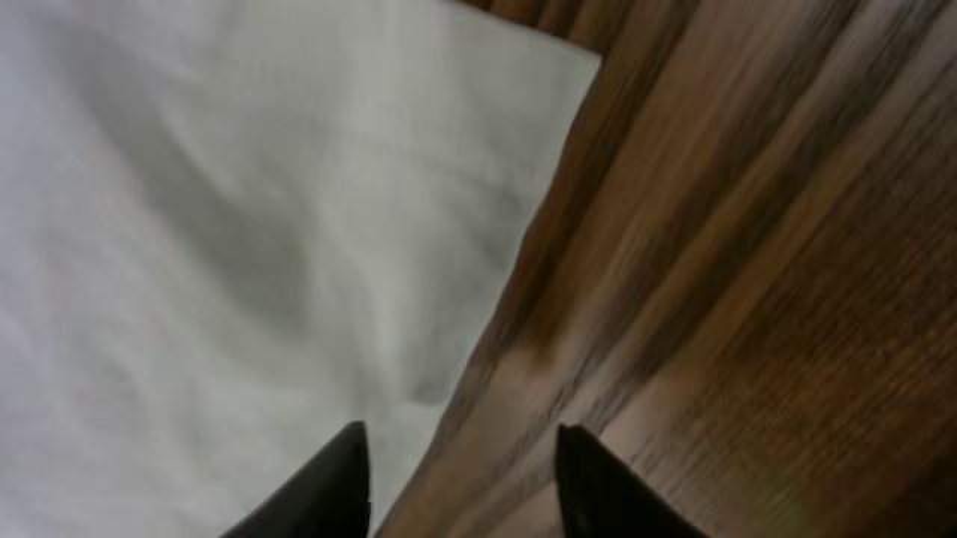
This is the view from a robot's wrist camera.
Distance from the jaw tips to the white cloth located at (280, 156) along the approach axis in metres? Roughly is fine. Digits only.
0.02
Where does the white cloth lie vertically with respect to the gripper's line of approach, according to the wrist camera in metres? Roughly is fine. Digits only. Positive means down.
-0.05
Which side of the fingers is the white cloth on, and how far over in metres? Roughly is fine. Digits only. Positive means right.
-0.04
